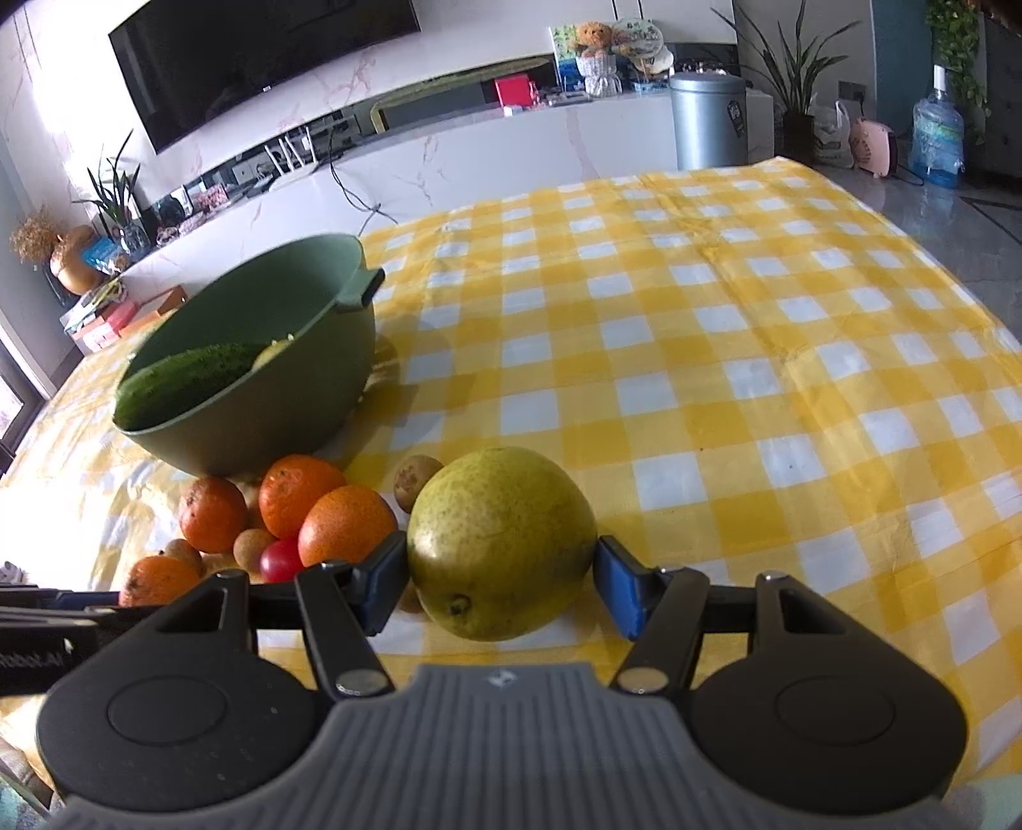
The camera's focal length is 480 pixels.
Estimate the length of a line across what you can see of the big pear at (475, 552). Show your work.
Physical span ≈ 5.3 cm
Edges: (411, 579), (590, 504)
Apparent span = √((590 - 411)² + (579 - 504)²) = 194 px
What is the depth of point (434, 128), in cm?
141.3
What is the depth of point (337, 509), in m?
0.181
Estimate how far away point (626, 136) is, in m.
1.352
